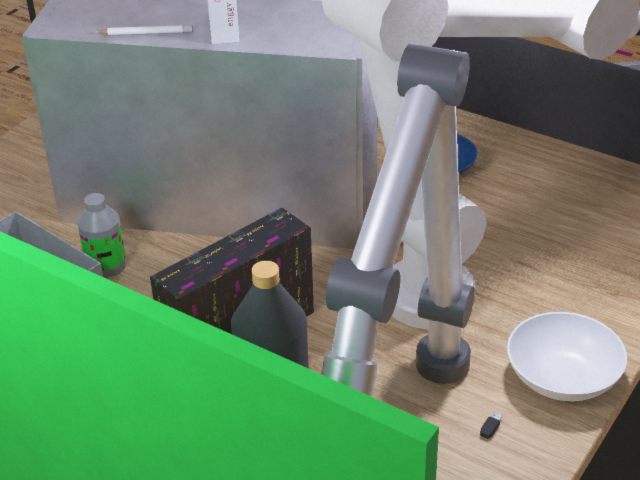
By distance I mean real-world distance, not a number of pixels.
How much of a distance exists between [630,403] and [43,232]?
3.925 feet

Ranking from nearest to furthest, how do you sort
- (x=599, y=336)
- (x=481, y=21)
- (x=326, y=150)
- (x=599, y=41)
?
(x=481, y=21) → (x=599, y=41) → (x=599, y=336) → (x=326, y=150)

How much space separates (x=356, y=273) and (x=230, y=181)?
2.101 ft

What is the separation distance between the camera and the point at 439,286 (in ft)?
4.893

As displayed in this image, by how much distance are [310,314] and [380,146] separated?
1.477 feet

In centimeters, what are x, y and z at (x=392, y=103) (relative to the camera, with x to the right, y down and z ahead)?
(8.9, -16.7, 144.1)

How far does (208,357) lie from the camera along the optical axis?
0.987 meters

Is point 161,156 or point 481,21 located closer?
point 481,21

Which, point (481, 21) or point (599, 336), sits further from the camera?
point (599, 336)

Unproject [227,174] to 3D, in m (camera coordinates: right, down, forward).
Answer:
(-0.140, -0.099, 1.785)

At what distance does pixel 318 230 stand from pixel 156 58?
0.365m

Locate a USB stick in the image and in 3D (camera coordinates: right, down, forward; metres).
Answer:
(490, 425), at (0.221, 0.241, 1.526)

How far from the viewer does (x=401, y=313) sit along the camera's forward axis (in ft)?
5.521

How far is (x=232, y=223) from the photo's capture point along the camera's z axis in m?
1.844

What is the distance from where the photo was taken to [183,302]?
1.519 m

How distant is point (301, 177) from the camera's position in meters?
1.765

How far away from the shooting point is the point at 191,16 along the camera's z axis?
5.689 ft

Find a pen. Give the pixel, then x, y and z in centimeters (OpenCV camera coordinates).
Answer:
[147,30], at (-24.7, -30.1, 168.9)

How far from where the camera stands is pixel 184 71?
1.684 m
